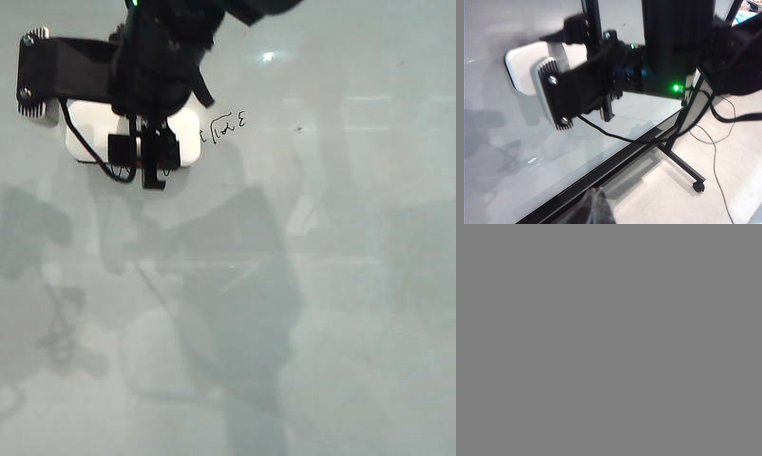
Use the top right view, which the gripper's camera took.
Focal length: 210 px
From the viewpoint of this photo, point (725,66) is 22 centimetres away.
Relative to the camera, point (687,87) sits at a depth of 23 centimetres.
Of point (535,124) and point (706,206), the one with the larger depth is point (706,206).
